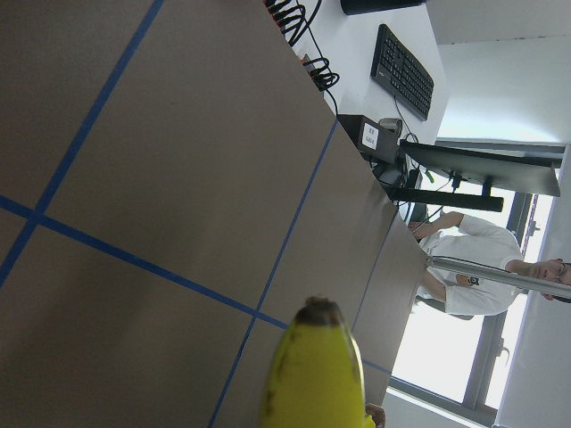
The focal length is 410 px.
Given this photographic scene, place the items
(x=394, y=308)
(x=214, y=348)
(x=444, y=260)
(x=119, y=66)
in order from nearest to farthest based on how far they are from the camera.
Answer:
(x=119, y=66) < (x=214, y=348) < (x=394, y=308) < (x=444, y=260)

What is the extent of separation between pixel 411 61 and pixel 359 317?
79.3 centimetres

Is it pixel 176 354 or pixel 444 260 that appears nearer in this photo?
pixel 176 354

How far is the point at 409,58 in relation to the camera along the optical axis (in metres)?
1.249

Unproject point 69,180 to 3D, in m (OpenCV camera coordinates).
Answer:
(-0.219, -0.036, 0.418)

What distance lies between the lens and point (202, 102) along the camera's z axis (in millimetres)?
538

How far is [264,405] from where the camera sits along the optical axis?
138 mm

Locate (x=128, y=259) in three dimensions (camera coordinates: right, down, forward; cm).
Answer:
(-18.5, 5.2, 48.6)

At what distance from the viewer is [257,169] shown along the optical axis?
2.113 feet

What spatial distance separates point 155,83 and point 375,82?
78.9cm

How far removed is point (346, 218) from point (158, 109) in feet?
1.709

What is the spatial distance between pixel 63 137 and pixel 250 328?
42.3 centimetres

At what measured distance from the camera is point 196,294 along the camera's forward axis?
1.918ft

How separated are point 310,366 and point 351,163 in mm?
777

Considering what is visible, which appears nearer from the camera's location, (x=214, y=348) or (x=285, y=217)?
(x=214, y=348)

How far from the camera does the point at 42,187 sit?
39.8 cm

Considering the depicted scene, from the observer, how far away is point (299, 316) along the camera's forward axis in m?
0.143

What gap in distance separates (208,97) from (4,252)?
295 mm

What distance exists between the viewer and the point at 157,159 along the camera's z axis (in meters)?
0.496

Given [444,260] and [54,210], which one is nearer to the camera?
[54,210]

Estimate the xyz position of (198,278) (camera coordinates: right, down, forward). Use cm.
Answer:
(-12.2, 8.8, 58.1)

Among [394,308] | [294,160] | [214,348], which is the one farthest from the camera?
[394,308]

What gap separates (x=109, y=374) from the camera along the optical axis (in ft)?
1.611
